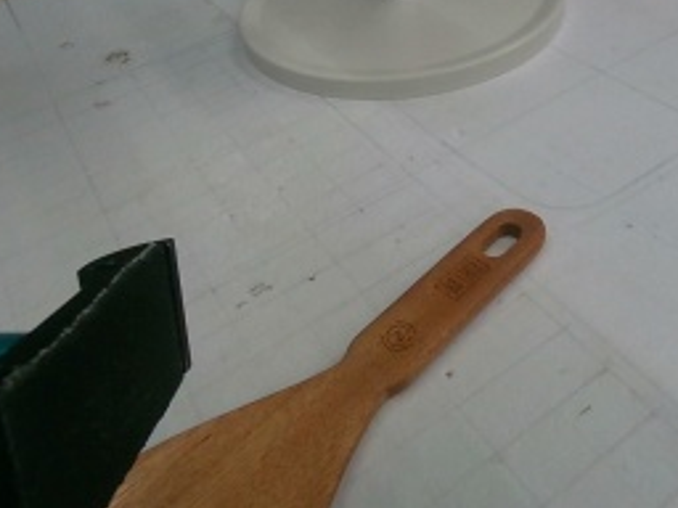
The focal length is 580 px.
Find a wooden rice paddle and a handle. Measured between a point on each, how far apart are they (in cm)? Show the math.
Wooden rice paddle: pixel (226, 493), depth ≈ 16.9 cm
Handle: pixel (406, 337), depth ≈ 19.6 cm
Offset across the image ≈ 6.8 cm
Depth offset = 19.6 - 16.9 = 2.7 cm
Straight-line distance = √(offset across the image² + depth offset²) = √(6.8² + 2.7²) = 7.3 cm
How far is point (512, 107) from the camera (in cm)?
29.4
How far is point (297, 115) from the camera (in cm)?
30.9
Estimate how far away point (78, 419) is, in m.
0.065
